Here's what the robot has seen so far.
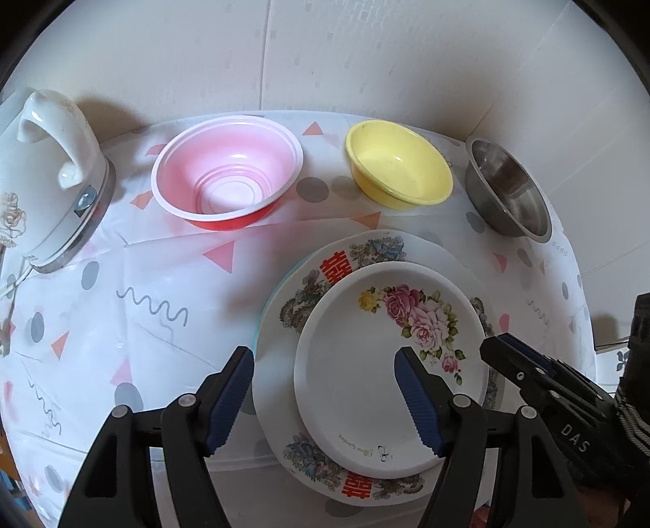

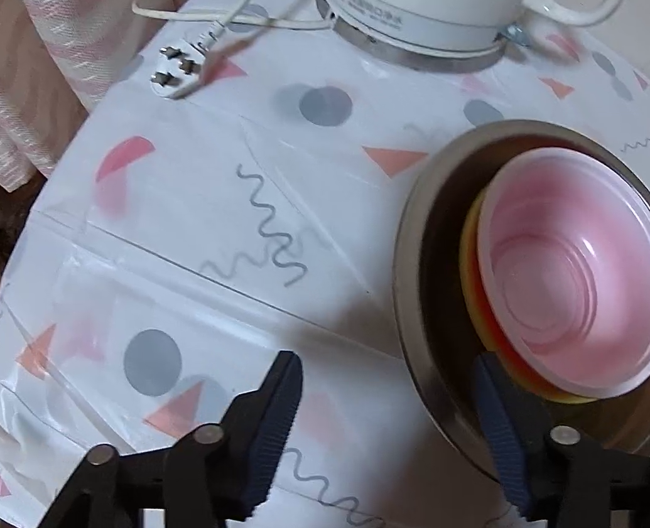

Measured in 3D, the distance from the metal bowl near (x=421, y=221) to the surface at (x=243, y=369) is 0.10 m.
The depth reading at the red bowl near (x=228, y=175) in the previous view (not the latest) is 0.21 m.
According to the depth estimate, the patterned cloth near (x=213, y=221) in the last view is 0.18 m from the camera.
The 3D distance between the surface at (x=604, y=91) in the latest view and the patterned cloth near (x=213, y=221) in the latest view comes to 0.33 m.
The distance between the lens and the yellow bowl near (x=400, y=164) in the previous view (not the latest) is 0.26 m.
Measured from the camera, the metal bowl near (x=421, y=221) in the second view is 0.14 m away.
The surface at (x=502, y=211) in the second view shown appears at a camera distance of 0.15 m.
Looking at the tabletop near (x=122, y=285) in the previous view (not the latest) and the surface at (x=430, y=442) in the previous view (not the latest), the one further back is the tabletop near (x=122, y=285) in the previous view (not the latest).
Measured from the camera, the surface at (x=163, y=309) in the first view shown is 0.16 m away.
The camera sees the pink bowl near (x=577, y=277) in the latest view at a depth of 0.17 m.
